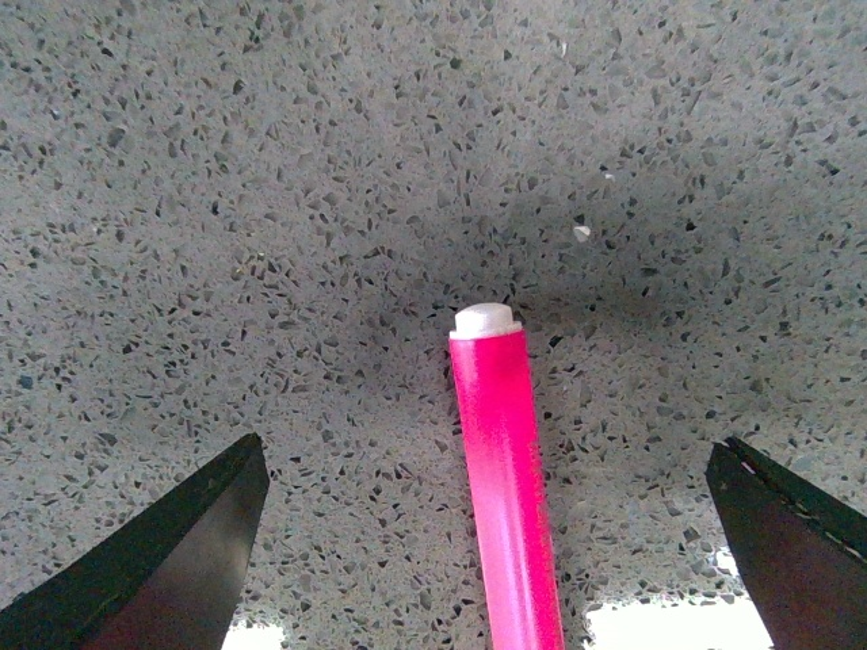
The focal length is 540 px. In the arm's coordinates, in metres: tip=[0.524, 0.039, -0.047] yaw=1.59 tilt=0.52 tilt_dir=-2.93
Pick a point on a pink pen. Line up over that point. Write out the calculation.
Pink pen: pixel (504, 474)
Where the gripper would land: (477, 444)
Error right in the image ≈ 0.006 m
Error up in the image ≈ -0.006 m
Image right, in the arm's axes = (cos(yaw), sin(yaw)) = (cos(1.59), sin(1.59)) = (-0.019, 1.000)
Image up, in the arm's axes = (-sin(yaw), cos(yaw)) = (-1.000, -0.019)
Move = error right × image right + error up × image up = 0.006 × (-0.019, 1.000) + (-0.006) × (-1.000, -0.019) = (0.006, 0.006) m
Goal = tip + move = (0.524, 0.039) + (0.006, 0.006) = (0.530, 0.045) m
Distance to move = √(0.006² + 0.006²) = 0.008 m
Lined up before moving (within 0.02 m)? 0.008 < 0.02, so yes
